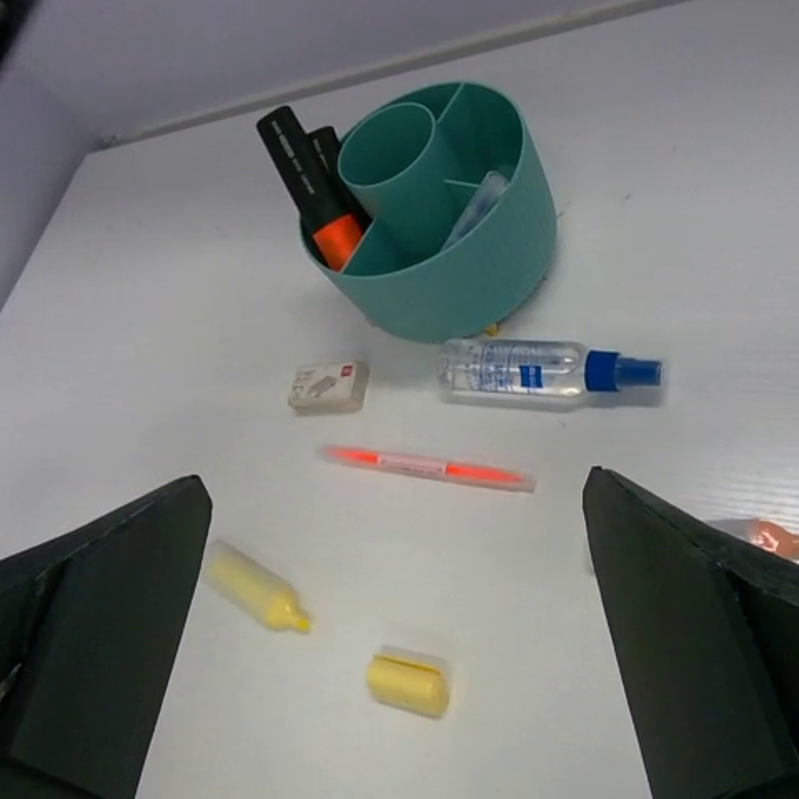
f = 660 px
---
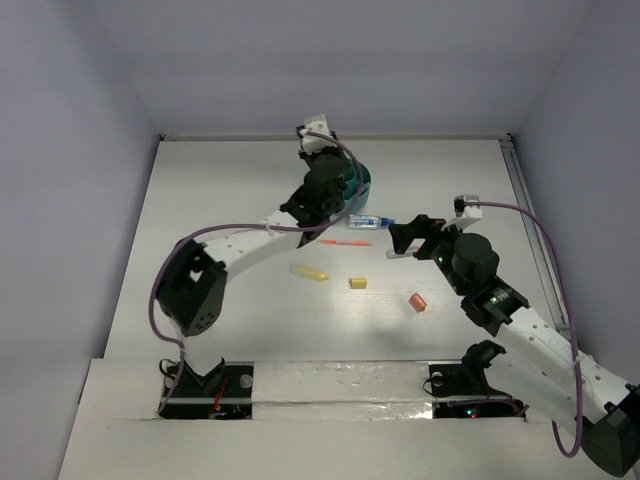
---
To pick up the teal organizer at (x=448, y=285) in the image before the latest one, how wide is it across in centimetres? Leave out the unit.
13.3
